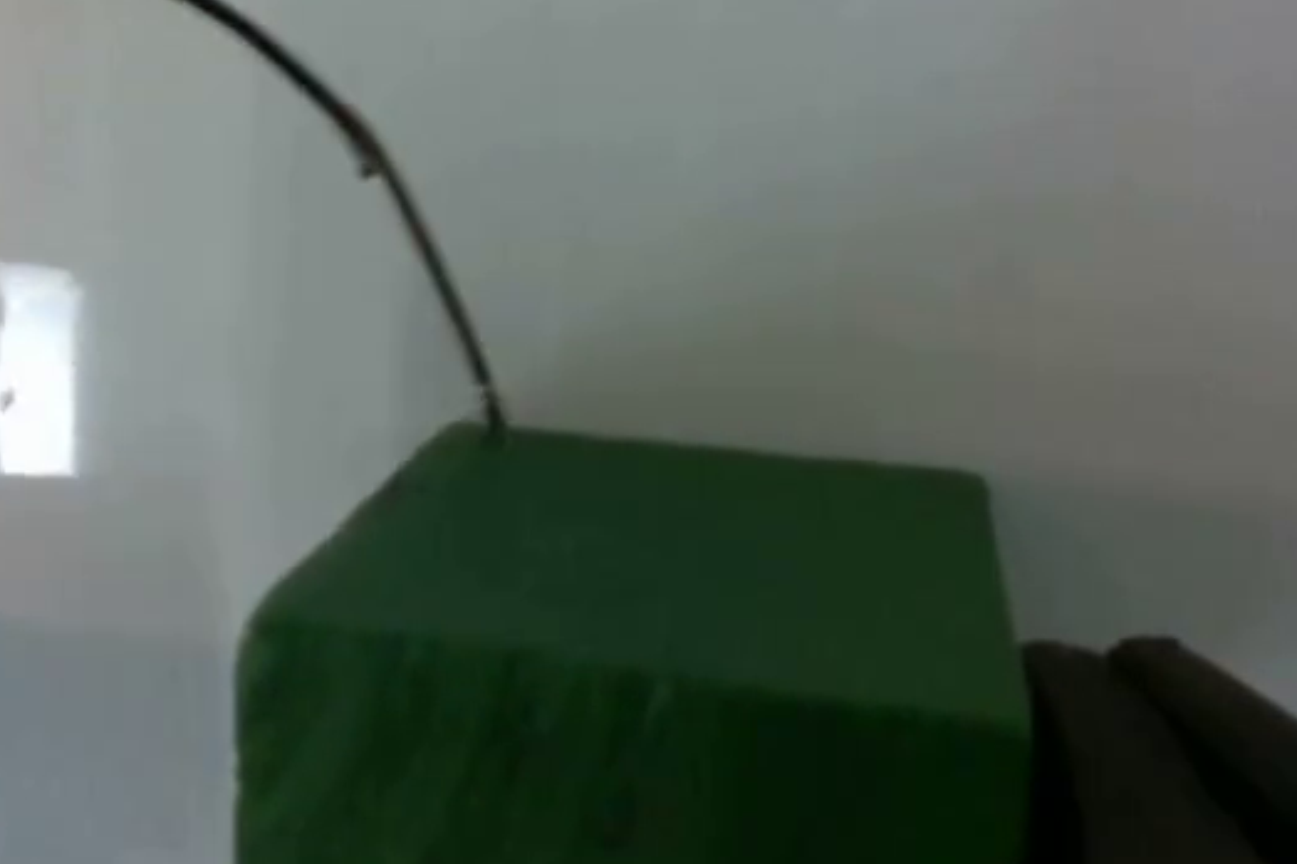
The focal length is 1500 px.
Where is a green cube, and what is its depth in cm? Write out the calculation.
Pixel: (595, 667)
Opposite edges: (241, 660), (1018, 660)
Size in pixels = 1018 − 241 = 777 px
Real size ≈ 5.0 cm
Distance = focal length × real size / size in pixels = 1500 × 5.0 / 777 = 9.7 cm
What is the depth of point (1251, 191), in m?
0.127
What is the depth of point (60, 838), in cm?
17.0
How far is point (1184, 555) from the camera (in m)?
0.133
